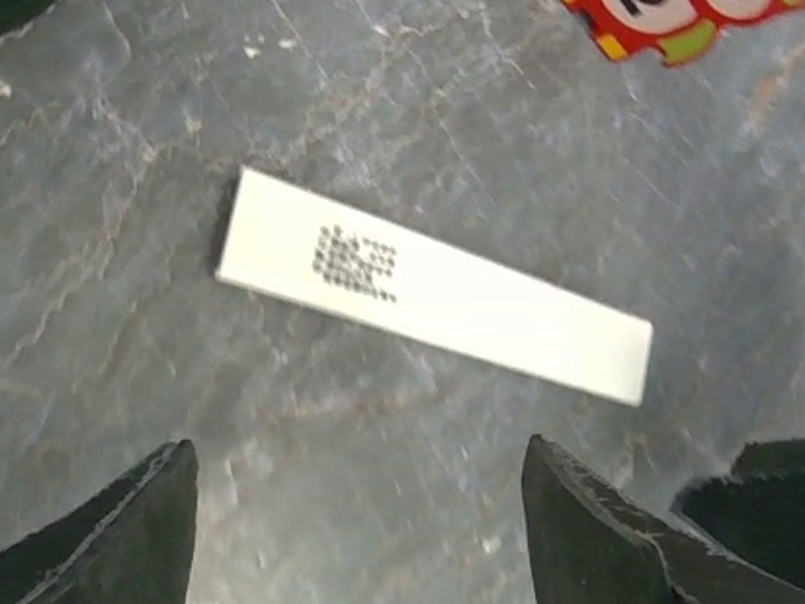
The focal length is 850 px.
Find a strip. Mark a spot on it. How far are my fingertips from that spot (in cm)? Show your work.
Where the fingertips would meet: pixel (359, 467), depth: about 14.9 cm
Strip: pixel (434, 284), depth: about 23.8 cm
Forward = object depth - fingertip depth = 23.8 - 14.9 = 8.9 cm
Right of the fingertips: about 2.0 cm
Down from the fingertips: about -4.0 cm
Straight-line distance = sqrt(forward^2 + right^2 + down^2) = sqrt(8.9^2 + 2.0^2 + (-4.0)^2) = 10.0 cm
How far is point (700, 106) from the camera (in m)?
0.302
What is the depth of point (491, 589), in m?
0.252
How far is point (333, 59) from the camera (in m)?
0.226
